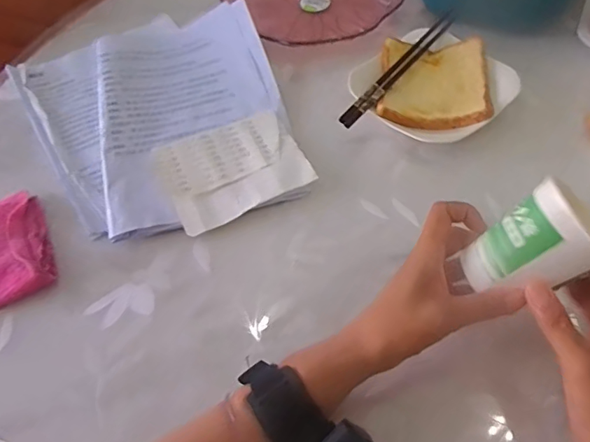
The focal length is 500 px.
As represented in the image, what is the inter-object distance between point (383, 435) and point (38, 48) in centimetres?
63.5

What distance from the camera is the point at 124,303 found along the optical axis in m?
0.46

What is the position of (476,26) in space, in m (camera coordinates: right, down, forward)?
(0.243, -0.261, 0.628)

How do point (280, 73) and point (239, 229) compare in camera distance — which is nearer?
point (239, 229)

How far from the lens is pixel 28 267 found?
1.524 feet

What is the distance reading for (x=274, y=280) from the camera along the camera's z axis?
0.45 m

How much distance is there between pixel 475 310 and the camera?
1.064ft

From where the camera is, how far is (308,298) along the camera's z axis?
0.44 meters

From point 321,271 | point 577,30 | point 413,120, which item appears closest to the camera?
point 321,271

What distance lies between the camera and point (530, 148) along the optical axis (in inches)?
19.05

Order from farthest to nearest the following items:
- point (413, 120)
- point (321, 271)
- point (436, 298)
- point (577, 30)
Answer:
point (577, 30), point (413, 120), point (321, 271), point (436, 298)

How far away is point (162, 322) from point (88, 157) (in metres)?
0.22

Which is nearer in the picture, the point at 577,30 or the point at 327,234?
the point at 327,234

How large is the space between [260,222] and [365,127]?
162mm

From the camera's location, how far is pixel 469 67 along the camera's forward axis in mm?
534

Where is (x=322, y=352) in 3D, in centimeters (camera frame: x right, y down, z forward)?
(2.0, 8.8, 33.8)

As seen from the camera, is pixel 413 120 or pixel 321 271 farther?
pixel 413 120

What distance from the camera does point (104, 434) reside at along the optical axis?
1.295 ft

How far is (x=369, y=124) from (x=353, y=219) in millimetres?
124

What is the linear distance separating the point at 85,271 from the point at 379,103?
1.055ft

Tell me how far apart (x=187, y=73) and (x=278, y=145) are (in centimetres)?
16.2

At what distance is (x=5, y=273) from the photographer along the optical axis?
47.3 centimetres

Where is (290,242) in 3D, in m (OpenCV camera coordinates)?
(-0.002, 0.019, 0.466)
